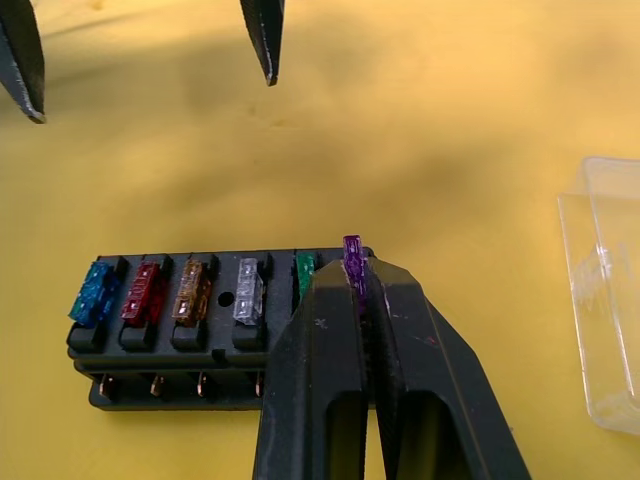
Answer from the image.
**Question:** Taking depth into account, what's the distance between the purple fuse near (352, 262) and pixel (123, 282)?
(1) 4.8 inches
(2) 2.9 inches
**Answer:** 2

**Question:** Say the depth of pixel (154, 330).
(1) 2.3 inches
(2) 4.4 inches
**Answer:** 2

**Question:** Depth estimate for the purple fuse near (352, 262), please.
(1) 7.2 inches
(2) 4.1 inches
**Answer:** 2

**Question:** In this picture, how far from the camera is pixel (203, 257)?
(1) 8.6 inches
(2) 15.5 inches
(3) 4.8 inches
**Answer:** 3

